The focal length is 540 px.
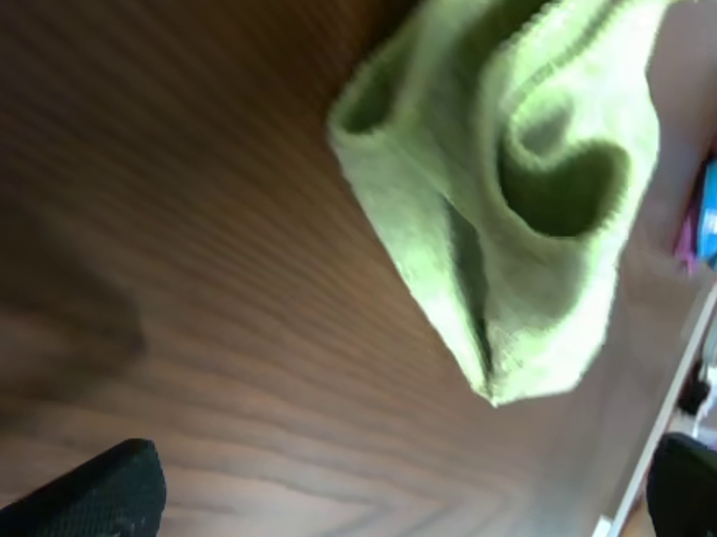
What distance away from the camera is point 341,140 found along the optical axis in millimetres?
132

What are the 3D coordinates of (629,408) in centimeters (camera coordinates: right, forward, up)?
(37.2, 70.4, -19.2)

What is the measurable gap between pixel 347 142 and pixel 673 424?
55.30 inches

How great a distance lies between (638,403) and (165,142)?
83.5 centimetres

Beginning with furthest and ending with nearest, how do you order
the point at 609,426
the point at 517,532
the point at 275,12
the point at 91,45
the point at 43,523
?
the point at 609,426
the point at 517,532
the point at 275,12
the point at 91,45
the point at 43,523

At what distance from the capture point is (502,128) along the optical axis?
118 mm

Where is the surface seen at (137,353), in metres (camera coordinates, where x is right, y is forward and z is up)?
(-0.047, 0.116, -0.018)

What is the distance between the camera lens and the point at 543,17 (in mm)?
109

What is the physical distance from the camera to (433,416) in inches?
9.30

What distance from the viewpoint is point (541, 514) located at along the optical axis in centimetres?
49.4

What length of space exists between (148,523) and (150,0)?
0.299 ft

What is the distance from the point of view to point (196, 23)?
10.2 cm

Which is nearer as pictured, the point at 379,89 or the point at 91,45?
the point at 91,45

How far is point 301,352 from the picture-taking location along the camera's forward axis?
156 millimetres

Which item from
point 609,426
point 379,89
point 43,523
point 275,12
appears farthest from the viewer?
point 609,426

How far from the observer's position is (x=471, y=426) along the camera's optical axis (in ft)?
0.904

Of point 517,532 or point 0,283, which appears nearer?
point 0,283

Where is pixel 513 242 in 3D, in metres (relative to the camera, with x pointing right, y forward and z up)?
(0.036, 0.120, 0.006)

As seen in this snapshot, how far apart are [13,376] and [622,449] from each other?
2.863ft

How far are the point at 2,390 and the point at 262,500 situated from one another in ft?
0.293

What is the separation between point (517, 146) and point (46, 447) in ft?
0.383

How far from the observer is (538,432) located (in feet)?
1.257

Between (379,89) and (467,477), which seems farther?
(467,477)
